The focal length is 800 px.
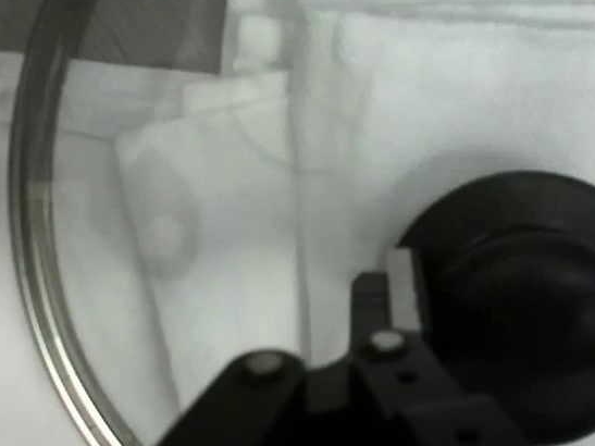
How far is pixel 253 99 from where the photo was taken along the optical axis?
199 mm

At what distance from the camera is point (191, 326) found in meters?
0.219

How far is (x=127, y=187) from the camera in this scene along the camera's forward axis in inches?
8.31

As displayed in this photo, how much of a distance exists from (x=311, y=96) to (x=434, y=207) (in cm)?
4.5

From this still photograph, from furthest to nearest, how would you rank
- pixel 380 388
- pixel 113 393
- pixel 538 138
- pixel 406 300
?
1. pixel 113 393
2. pixel 538 138
3. pixel 406 300
4. pixel 380 388

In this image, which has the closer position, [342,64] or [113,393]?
[342,64]

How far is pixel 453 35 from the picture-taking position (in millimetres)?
179

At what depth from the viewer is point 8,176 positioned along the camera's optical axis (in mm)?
214

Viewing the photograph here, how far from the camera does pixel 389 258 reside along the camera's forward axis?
15.9cm

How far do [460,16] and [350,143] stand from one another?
0.128ft

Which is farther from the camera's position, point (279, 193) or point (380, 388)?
point (279, 193)

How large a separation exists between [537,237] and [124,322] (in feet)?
0.413

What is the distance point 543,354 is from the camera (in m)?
0.145

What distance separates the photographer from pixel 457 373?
0.150 metres

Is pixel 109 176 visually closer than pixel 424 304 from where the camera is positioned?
No

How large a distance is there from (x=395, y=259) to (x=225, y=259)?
0.066 meters

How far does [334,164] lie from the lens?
0.195 metres

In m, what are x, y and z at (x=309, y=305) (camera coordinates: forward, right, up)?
(0.209, 0.003, -0.021)

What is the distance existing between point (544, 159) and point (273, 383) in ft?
0.335

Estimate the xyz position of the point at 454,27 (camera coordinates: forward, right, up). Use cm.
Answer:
(17.9, 3.6, 4.5)

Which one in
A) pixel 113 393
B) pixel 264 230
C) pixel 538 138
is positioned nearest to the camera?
pixel 538 138

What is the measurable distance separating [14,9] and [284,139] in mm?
74

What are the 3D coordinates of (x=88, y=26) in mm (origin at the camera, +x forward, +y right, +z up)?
(204, -51, 49)
